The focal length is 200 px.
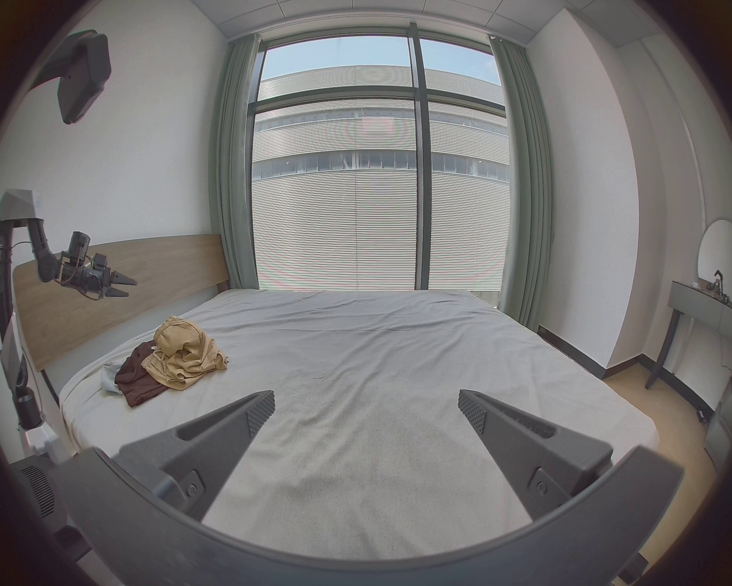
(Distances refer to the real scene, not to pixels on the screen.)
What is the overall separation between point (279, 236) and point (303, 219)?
243mm

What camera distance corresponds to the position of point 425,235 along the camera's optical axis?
4.595 feet

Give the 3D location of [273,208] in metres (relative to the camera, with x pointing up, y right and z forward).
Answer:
(0.702, -0.758, 1.465)

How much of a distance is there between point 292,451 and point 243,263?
4.944ft

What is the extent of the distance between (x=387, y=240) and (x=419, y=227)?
0.880ft

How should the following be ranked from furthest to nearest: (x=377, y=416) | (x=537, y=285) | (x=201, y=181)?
(x=537, y=285), (x=201, y=181), (x=377, y=416)

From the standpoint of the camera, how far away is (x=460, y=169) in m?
1.296

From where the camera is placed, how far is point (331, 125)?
129.5 centimetres

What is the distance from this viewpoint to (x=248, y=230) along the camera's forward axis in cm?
137.8

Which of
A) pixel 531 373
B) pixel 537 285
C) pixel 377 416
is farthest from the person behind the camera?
pixel 537 285

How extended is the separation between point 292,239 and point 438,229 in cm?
116.5

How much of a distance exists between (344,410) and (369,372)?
6.20 inches

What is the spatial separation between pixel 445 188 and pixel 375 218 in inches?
23.55

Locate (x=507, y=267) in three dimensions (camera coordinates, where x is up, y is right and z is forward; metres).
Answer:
(0.204, 1.142, 1.362)

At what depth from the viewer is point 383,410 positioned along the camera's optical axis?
1.352ft

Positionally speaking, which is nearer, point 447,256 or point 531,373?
point 531,373

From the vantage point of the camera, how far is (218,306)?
106.4 cm

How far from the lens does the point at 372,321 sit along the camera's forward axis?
92.3cm

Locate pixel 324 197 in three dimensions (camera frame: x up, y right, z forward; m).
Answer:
(0.760, -0.323, 1.450)

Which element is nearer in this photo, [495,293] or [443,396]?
[443,396]

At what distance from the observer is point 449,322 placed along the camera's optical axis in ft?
2.921

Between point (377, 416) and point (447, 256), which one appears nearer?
point (377, 416)

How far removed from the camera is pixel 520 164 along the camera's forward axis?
1.109m
